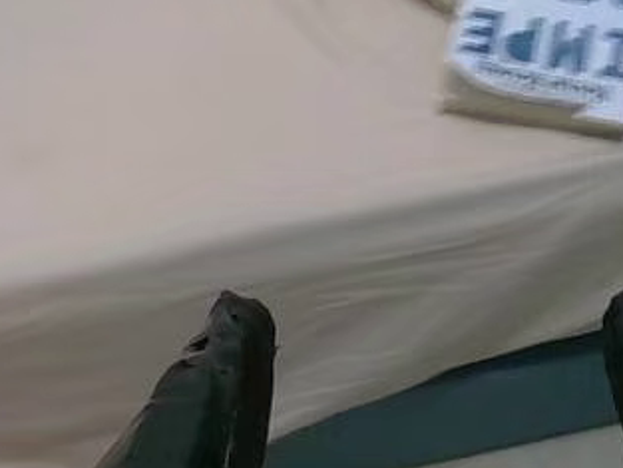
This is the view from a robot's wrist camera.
Prompt: How far from the camera would you say the surface at 108,265 is (inches)?
Response: About 22.9 inches

Prompt: how far the surface at 108,265 from the surface at 620,337
Use inches.
Response: About 20.3 inches

Prompt: please estimate depth for the surface at 548,156
Use inches.
Response: About 22.9 inches

Prompt: depth from camera for the surface at 438,140
Use inches.
Response: About 23.8 inches

Prompt: how far the surface at 166,317 from the surface at 305,234
Use inches.
Response: About 4.9 inches

Prompt: How far into the scene is the surface at 620,337, counting from the camera (inches)?
Response: About 3.9 inches

